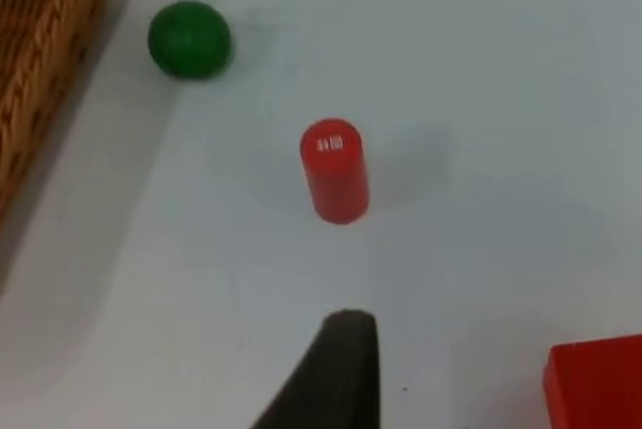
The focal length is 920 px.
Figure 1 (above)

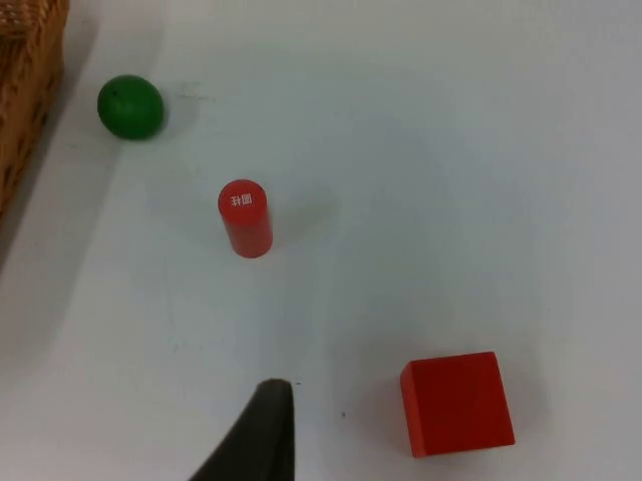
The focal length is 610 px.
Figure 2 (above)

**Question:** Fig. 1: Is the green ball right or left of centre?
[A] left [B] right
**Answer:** A

